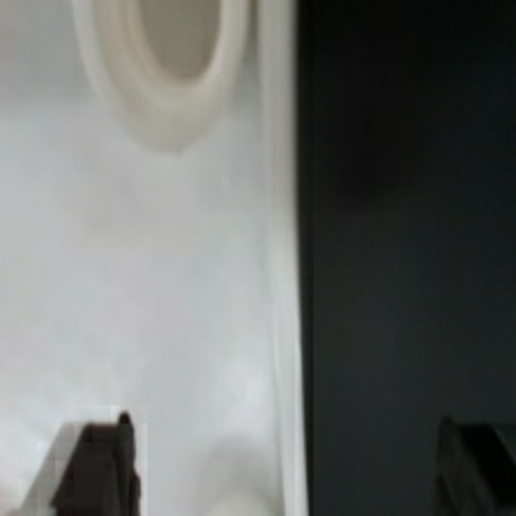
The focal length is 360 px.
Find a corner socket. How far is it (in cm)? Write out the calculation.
Position in the image: (167, 58)
Opposite edges: (88, 76), (238, 76)
Span in the image = 238 - 88 = 150 px
Physical span: about 4.4 cm
Depth = focal length * physical span / span in the image = 360 * 4.4 / 150 = 10.6 cm
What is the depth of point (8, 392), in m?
0.136
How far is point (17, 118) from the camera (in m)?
0.112
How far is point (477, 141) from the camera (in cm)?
13.3
